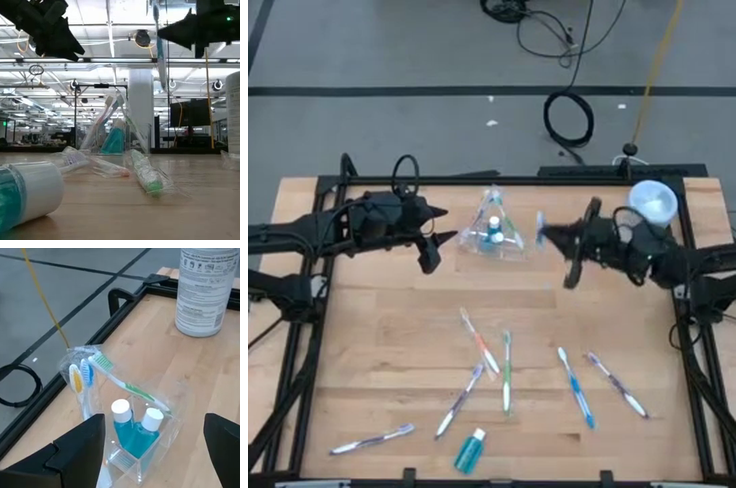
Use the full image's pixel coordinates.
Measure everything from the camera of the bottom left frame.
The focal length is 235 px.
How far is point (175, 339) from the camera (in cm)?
50.9
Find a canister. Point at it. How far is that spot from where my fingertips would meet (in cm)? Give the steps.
Where the fingertips would meet: pixel (153, 421), depth: about 11.0 cm
Canister: pixel (206, 288), depth: about 42.6 cm
Ahead = object depth - fingertip depth = 42.6 - 11.0 = 31.6 cm
Right of the fingertips: about 12.6 cm
Down from the fingertips: about -18.8 cm
Total distance = sqrt(ahead^2 + right^2 + down^2) = sqrt(31.6^2 + 12.6^2 + (-18.8)^2) = 38.9 cm
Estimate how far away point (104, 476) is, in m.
0.315
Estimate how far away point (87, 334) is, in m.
1.950
